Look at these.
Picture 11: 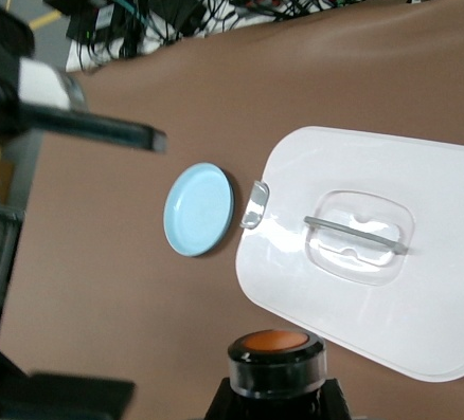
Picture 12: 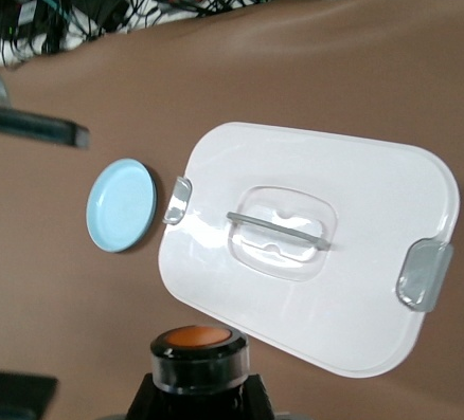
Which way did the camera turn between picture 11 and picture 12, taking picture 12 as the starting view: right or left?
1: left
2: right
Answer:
1
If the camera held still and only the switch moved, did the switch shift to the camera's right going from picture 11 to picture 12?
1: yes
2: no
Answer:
2
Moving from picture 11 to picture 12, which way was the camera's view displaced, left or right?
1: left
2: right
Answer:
2
